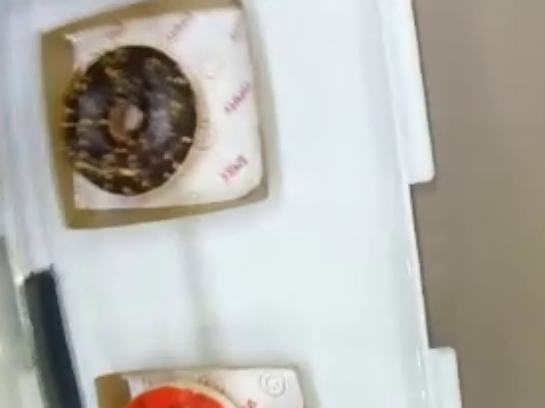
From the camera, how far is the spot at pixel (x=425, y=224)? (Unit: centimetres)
about 41.7 centimetres
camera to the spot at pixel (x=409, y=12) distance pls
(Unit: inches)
about 15.1 inches
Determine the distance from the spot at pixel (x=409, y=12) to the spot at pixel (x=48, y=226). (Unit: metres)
about 0.281 metres
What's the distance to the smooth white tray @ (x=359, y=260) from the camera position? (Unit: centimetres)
about 42.6 centimetres
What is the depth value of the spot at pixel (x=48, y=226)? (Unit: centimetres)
about 48.6 centimetres
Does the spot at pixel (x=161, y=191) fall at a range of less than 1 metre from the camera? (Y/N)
Y
